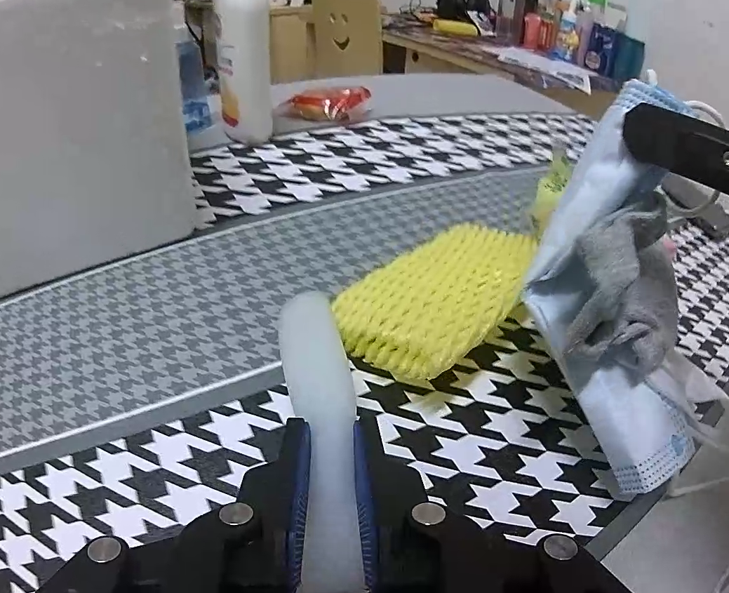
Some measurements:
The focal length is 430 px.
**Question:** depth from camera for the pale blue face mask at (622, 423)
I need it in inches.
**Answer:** 4.8 inches

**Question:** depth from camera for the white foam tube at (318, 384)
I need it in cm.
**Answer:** 12.9 centimetres

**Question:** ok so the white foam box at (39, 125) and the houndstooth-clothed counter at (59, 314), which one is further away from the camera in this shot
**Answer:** the houndstooth-clothed counter

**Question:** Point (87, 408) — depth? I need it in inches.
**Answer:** 5.8 inches

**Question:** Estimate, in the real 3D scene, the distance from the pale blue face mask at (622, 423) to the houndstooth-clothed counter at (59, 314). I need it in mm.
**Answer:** 255 millimetres

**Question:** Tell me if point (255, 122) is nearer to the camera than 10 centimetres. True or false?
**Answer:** false

